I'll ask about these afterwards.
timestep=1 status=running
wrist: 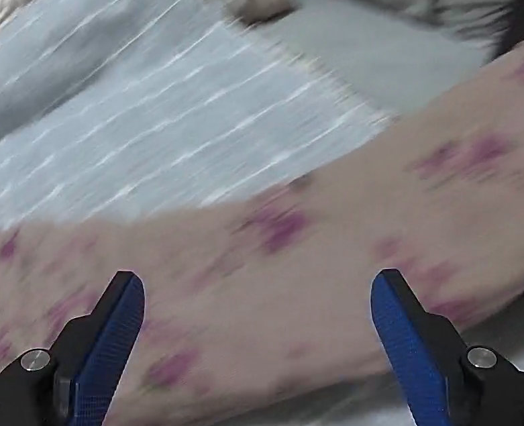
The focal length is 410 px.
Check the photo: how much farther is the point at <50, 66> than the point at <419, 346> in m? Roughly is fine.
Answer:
~0.44 m
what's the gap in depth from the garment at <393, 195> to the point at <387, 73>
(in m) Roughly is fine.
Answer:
~0.21 m
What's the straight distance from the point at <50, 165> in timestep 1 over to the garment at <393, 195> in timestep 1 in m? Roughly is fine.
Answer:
~0.41 m
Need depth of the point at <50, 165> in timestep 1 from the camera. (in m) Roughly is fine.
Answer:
~0.46 m
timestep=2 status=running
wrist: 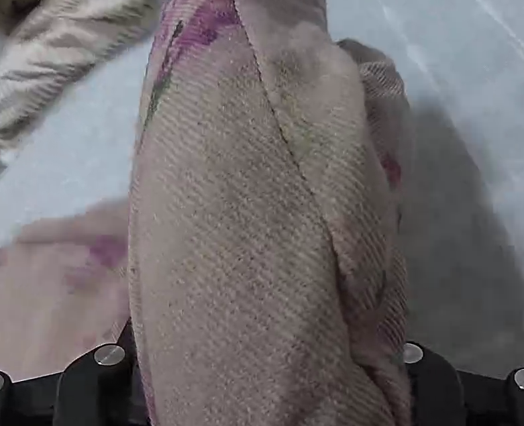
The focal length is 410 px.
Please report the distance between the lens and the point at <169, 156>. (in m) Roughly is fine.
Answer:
~0.08 m
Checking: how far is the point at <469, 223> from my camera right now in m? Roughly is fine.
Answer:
~0.20 m
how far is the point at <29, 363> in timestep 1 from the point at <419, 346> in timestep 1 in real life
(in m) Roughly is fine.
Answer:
~0.08 m
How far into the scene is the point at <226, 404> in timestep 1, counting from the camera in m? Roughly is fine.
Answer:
~0.20 m
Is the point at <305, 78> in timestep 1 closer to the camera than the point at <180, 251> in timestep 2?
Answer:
Nope
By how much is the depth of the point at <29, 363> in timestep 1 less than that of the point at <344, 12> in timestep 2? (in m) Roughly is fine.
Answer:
0.31 m
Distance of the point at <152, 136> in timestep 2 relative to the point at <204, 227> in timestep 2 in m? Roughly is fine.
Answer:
~0.03 m
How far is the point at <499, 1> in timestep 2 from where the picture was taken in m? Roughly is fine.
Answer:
~0.25 m
